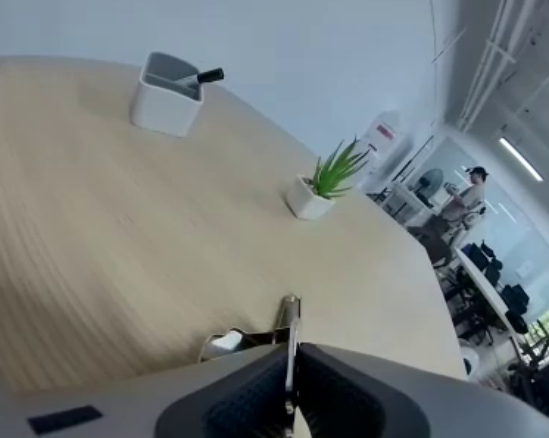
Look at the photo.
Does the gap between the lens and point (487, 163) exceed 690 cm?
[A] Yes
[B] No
[B] No

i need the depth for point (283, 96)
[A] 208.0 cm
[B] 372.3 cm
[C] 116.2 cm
[C] 116.2 cm

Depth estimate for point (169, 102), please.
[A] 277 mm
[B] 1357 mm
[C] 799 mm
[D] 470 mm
[A] 277 mm

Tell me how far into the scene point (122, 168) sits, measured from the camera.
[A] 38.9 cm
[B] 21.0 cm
[B] 21.0 cm

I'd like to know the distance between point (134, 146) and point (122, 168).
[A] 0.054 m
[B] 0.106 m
[A] 0.054 m

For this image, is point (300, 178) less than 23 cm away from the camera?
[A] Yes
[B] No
[B] No

